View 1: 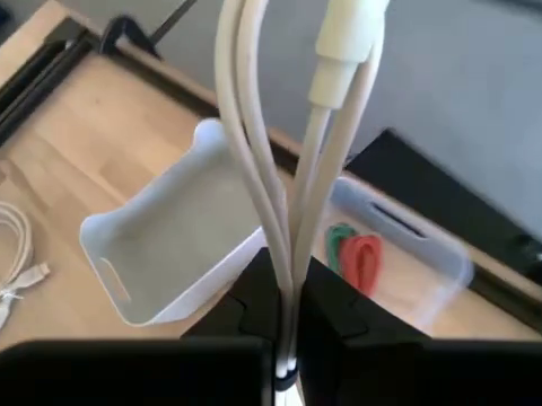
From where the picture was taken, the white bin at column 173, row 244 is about 43.3cm away.
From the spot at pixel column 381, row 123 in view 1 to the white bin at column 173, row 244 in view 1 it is 112.1cm.
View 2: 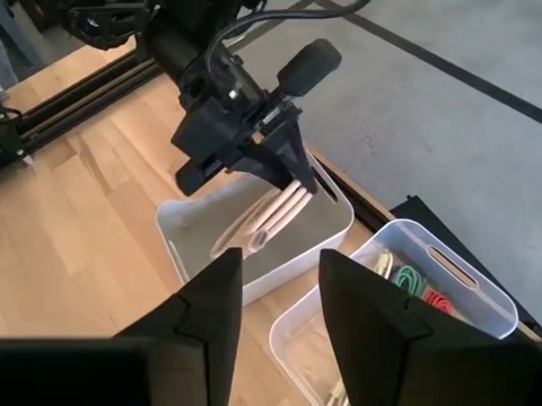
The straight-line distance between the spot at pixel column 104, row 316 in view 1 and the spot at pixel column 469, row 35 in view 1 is 157.9cm.
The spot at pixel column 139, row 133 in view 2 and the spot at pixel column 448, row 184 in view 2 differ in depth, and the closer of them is the spot at pixel column 139, row 133 in view 2.
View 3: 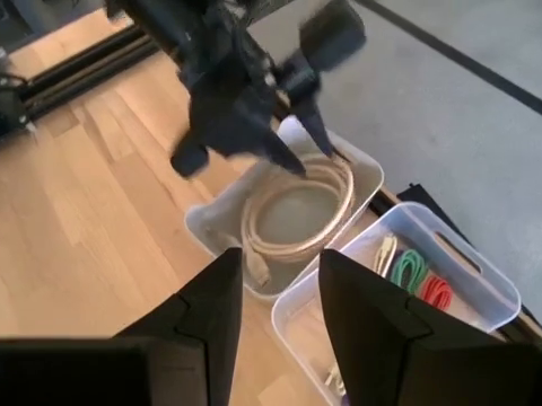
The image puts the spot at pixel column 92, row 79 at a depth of 59.3cm.
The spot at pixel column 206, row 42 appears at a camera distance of 26.3cm.
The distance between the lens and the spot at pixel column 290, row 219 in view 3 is 46.5cm.
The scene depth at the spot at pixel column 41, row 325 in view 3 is 42.0cm.
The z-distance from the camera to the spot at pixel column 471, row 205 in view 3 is 138.2cm.
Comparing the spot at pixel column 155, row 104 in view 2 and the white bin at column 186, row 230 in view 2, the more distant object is the spot at pixel column 155, row 104 in view 2.
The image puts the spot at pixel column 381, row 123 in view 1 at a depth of 136.7cm.
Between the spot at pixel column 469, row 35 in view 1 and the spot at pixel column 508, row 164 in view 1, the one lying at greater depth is the spot at pixel column 469, row 35 in view 1.
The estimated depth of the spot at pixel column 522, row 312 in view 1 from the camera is 33.1cm.
